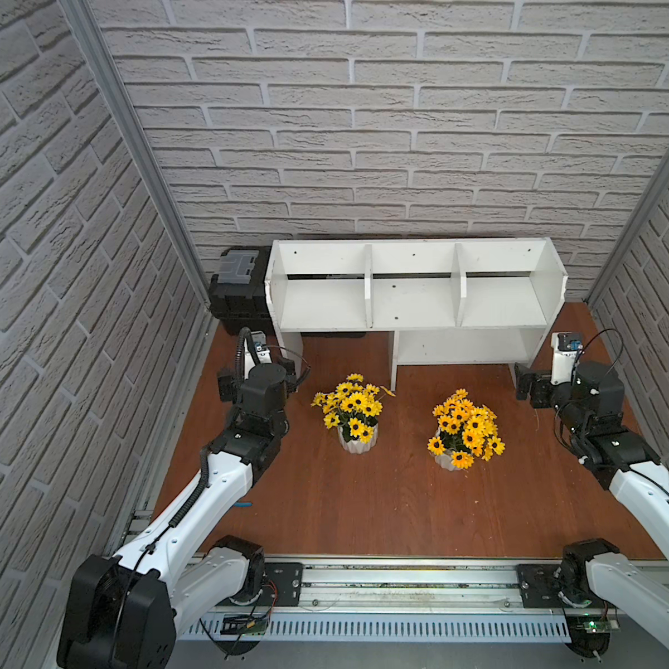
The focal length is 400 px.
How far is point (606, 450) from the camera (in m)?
0.564
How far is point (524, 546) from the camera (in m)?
0.813
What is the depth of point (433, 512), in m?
0.850
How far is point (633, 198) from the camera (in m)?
1.010
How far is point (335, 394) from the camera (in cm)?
84.2
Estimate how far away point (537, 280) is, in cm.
90.4
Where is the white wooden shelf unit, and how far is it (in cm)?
(444, 299), 89.4 cm
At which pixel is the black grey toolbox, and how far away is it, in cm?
(237, 294), 102.6 cm
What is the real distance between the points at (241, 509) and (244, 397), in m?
0.372
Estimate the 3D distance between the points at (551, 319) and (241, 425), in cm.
63.4
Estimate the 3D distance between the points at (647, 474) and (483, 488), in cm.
40.0
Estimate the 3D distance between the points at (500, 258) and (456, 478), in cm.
49.2
